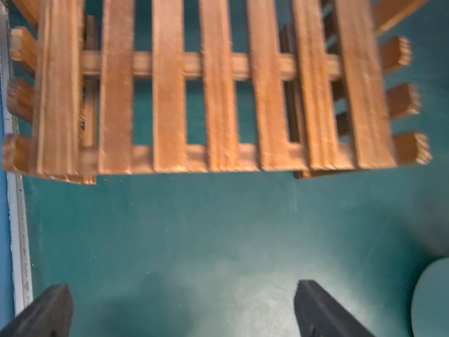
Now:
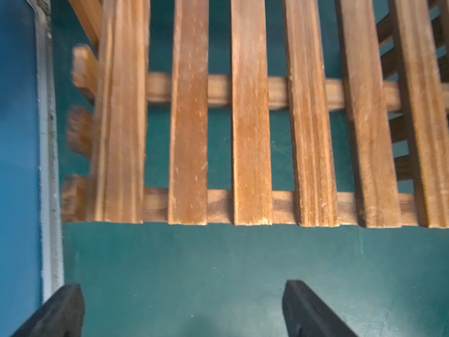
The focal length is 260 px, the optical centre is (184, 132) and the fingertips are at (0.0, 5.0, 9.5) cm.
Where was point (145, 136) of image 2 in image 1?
[78, 103]
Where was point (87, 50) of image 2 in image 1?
[23, 30]
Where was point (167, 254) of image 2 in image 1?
[122, 220]
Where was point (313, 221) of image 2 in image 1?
[218, 166]
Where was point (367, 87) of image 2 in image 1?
[265, 57]
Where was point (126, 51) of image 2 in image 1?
[61, 32]
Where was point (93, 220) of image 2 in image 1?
[35, 172]
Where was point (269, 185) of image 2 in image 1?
[183, 139]
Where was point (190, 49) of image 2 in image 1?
[117, 29]
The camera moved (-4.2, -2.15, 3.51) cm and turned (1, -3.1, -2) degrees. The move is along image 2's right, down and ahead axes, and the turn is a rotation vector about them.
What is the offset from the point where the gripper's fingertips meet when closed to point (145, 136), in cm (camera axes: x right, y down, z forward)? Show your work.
In image 1: (78, 103)
Lens distortion: small
With the camera's turn undone = (78, 103) rotated by (-1, 3.1, 2) degrees = (95, 105)
Parallax in x = 95 - 145 = -50 px
Pixels from centre = 95 - 184 = -89 px
Depth = (focal length * move right - pixels from centre * move ahead) / parallax = (260 * (-4.2) - (-89) * 3.51) / (-50) = (-1092 - (-312.39)) / (-50) = -779.61 / (-50) = 15.6 cm
Right of the camera = (x - centre x) * depth / focal length = (145 - 184) * 15.6 / 260 = -2.3 cm
Down from the camera = (y - centre y) * depth / focal length = (136 - 132) * 15.6 / 260 = 0.2 cm
From the fingertips = (right, down, depth) - fingertips = (-2.3, 0.2, 15.6) - (0.0, 5.0, 9.5) = (-2.3, -4.8, 6.1) cm
If I closed now, would that point be between the fingertips? no
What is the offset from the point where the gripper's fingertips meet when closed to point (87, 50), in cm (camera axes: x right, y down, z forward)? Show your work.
In image 1: (23, 30)
Lens distortion: small
With the camera's turn undone = (23, 30) rotated by (-1, 3.1, 2) degrees = (46, 33)
Parallax in x = 46 - 87 = -41 px
Pixels from centre = 46 - 184 = -138 px
Depth = (focal length * move right - pixels from centre * move ahead) / parallax = (260 * (-4.2) - (-138) * 3.51) / (-41) = (-1092 - (-484.38)) / (-41) = -607.62 / (-41) = 14.8 cm
Right of the camera ≈ -5.6 cm
Down from the camera ≈ -4.4 cm
From the fingertips = (right, down, depth) - fingertips = (-5.6, -4.4, 14.8) - (0.0, 5.0, 9.5) = (-5.6, -9.4, 5.3) cm
If I closed now, would that point be between the fingertips? no
